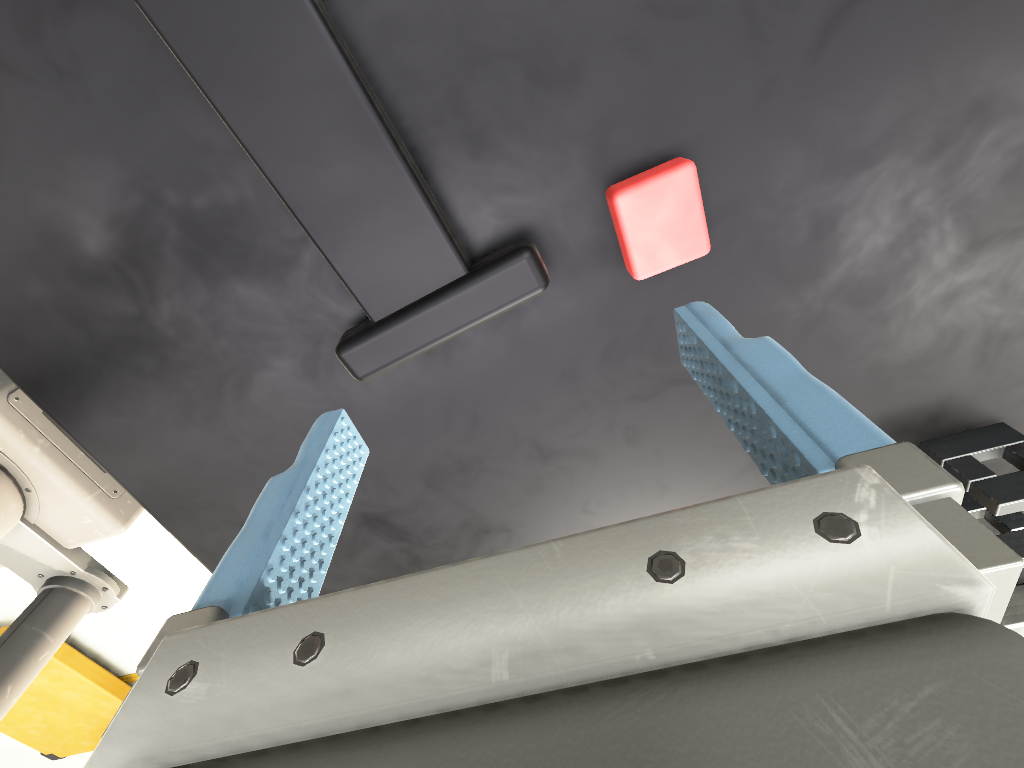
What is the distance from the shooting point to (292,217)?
1.145 ft

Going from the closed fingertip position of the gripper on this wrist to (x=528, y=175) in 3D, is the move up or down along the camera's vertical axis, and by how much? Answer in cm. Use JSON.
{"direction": "up", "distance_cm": 15.3}

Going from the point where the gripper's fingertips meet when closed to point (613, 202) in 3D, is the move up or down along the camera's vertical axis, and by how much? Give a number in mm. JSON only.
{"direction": "up", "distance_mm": 127}

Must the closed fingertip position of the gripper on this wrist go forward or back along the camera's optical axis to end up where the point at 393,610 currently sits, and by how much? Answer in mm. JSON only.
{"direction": "back", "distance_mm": 88}

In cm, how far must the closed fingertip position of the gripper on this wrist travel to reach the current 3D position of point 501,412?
29.4

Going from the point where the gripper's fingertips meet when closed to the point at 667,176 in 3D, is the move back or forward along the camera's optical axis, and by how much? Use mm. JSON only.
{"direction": "forward", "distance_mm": 161}

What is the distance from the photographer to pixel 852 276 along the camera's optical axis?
15.26 inches

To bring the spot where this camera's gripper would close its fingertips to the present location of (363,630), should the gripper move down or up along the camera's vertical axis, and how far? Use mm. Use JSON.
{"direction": "down", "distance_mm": 34}

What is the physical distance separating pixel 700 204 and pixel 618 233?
58 mm

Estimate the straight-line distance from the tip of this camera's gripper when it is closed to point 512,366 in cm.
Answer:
26.7

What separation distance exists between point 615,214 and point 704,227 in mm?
65

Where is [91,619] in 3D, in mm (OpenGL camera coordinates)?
(-1772, -993, -1958)

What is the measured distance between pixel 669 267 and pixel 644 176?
67mm

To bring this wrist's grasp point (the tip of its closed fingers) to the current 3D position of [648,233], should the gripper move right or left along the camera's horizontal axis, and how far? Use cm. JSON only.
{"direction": "right", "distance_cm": 9.9}

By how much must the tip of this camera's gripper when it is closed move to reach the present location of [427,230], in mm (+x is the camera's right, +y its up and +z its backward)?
(-59, 109, -174)

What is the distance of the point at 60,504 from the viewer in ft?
1.607

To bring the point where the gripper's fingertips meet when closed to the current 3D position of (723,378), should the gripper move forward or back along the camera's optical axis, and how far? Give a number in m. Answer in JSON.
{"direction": "back", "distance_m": 0.041}

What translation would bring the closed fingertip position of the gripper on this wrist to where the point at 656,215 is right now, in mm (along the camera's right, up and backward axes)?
(103, 119, -173)

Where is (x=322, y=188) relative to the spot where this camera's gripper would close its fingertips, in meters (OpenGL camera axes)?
(-0.126, 0.131, -0.157)

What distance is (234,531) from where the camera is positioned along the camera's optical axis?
0.519 meters
